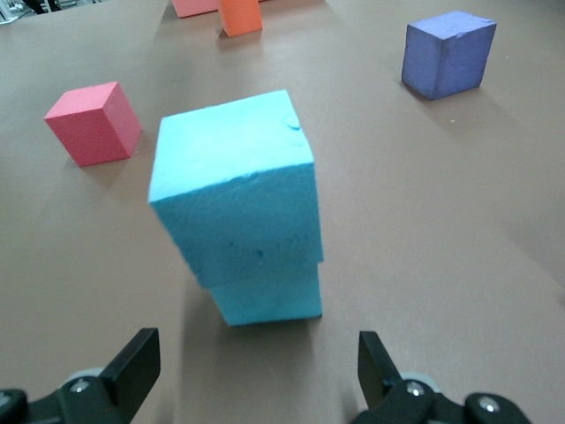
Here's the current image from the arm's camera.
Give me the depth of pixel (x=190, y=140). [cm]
14.4 cm.
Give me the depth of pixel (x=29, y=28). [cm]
87.5 cm.
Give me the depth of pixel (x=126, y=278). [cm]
25.1 cm.
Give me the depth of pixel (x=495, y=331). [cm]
18.6 cm.
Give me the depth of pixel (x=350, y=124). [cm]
35.2 cm.
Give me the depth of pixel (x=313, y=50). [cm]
50.4 cm.
